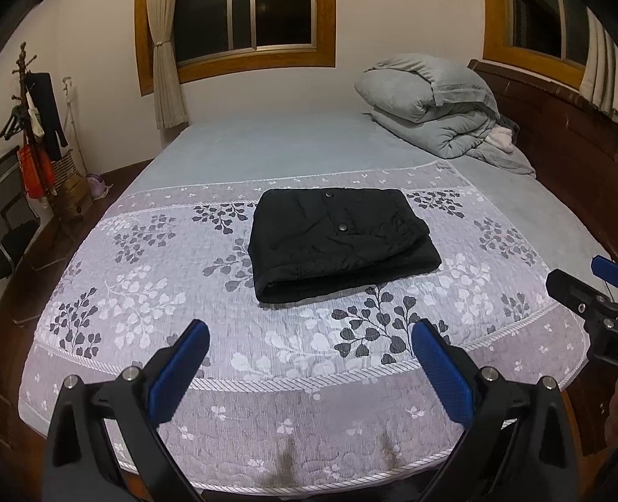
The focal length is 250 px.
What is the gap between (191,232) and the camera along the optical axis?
538mm

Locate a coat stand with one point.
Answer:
[30,122]

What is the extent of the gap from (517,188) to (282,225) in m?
0.96

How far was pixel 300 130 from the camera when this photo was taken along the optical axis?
1.16 m

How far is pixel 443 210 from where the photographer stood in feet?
1.96

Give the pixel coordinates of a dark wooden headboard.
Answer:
(560, 126)

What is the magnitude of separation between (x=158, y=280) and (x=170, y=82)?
185.7 centimetres

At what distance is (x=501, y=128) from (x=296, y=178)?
1.12 m

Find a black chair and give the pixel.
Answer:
[5,215]

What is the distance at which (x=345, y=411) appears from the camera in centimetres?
26.2

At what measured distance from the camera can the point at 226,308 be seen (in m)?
0.37

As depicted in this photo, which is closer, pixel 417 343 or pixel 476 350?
pixel 417 343

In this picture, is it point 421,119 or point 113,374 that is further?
point 421,119

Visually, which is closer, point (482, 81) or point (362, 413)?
point (362, 413)

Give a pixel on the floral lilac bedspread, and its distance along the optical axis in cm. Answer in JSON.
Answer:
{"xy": [147, 296], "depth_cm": 38.5}

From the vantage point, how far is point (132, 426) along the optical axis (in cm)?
4.2

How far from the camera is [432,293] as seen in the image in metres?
0.39

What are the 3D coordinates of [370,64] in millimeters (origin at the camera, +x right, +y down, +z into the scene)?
(528, -1605, 1640)

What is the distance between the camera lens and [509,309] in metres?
0.35

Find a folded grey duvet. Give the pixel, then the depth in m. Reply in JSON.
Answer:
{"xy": [434, 106], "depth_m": 0.850}

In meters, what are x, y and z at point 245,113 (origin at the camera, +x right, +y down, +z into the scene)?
(-0.535, -1.164, 1.812)

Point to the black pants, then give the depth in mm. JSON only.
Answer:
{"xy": [341, 243], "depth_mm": 398}

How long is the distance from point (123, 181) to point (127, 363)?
7.931ft
